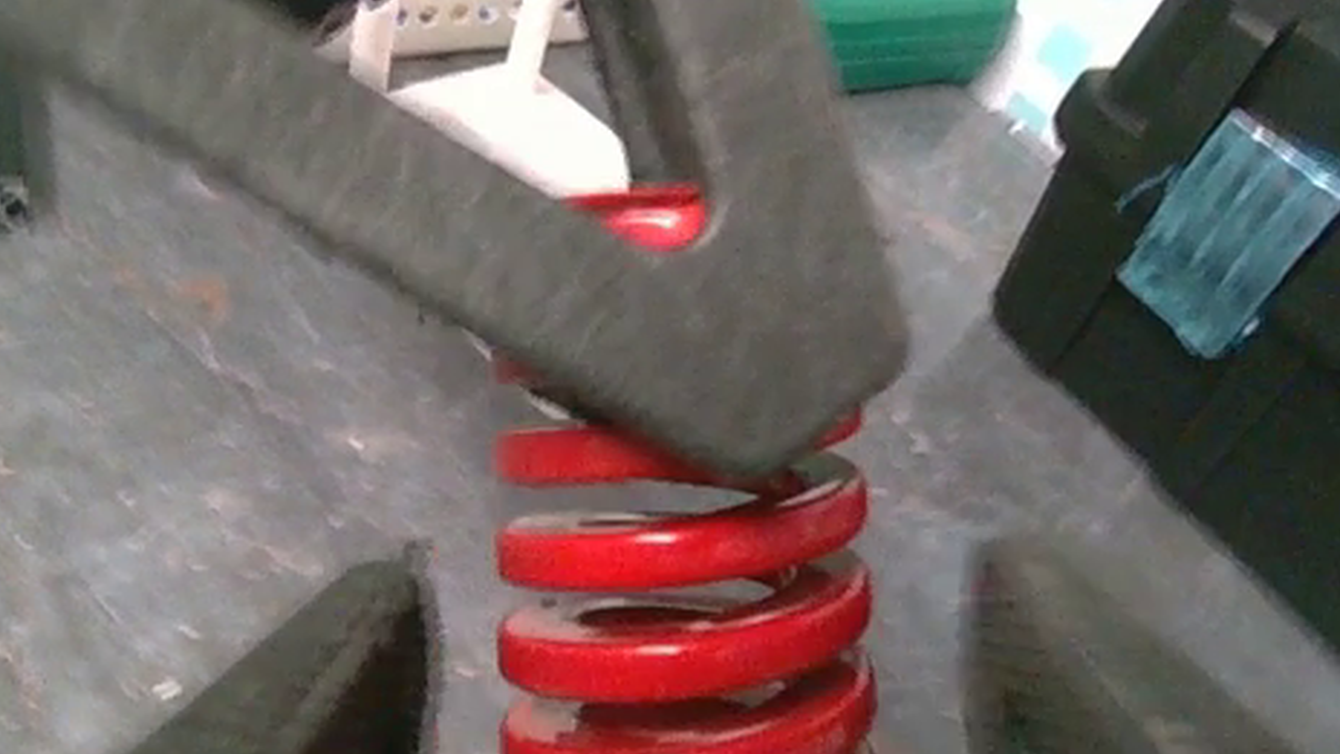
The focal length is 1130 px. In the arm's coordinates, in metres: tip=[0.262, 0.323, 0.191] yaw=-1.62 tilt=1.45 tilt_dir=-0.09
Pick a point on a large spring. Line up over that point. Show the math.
Large spring: at (685, 729)
Going straight down, the gripper lands at: (672, 604)
Offset right in the picture ≈ -0.002 m
Offset up in the picture ≈ -0.017 m
Picture right, in the arm's axes = (cos(yaw), sin(yaw)) = (cos(-1.62), sin(-1.62)) = (-0.049, -0.999)
Picture up, in the arm's axes = (-sin(yaw), cos(yaw)) = (0.999, -0.049)
Move = offset right × picture right + offset up × picture up = -0.002 × (-0.049, -0.999) + (-0.017) × (0.999, -0.049) = (-0.017, 0.003) m
Target = tip + move = (0.262, 0.323) + (-0.017, 0.003) = (0.245, 0.326) m
Distance to move = √((-0.017)² + 0.003²) = 0.017 m
Lined up already (within 0.02 m)? 0.017 < 0.02, so yes
